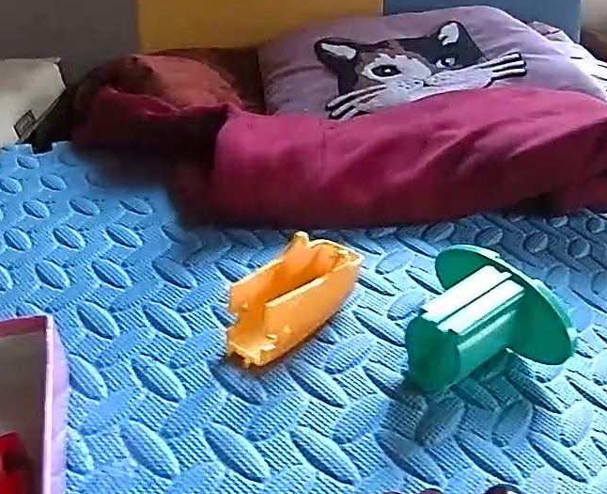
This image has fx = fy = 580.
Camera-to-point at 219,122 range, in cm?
about 34.6 cm
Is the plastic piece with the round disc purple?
No, it's green.
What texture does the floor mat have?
Raised oval bumps.
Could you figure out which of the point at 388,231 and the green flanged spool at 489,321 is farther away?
the point at 388,231
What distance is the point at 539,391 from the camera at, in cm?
about 22.8 cm
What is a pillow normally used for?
It is used to rest your head on.
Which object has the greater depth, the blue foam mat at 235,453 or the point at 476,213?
the point at 476,213
